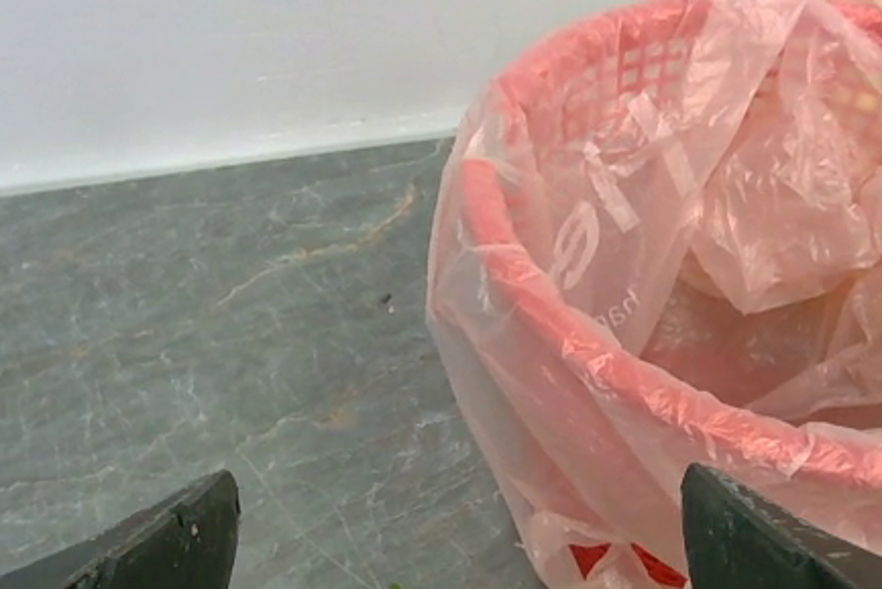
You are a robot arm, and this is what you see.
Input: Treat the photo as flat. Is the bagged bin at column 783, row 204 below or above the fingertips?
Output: above
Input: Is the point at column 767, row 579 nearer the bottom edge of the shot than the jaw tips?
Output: yes
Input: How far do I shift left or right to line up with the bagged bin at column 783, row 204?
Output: right 13.9 cm
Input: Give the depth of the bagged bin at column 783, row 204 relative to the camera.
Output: approximately 34.2 cm
